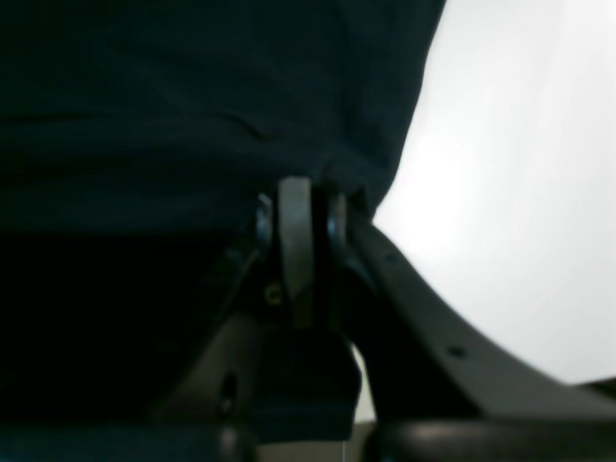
In the real scene, pixel 332,428 and pixel 417,52 are separated by 18 cm, point to point.
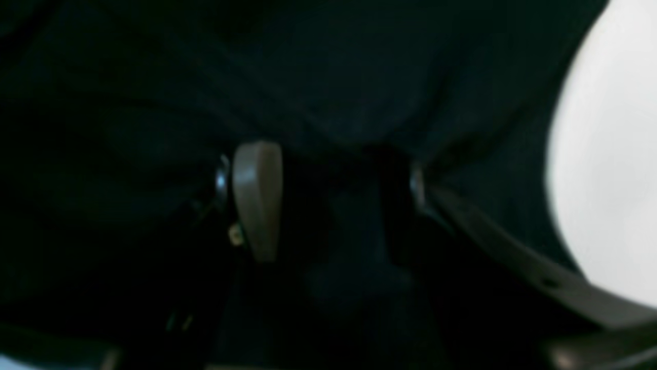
In the real scene, pixel 593,272 and pixel 602,202 are separated by 4 cm, point to point.
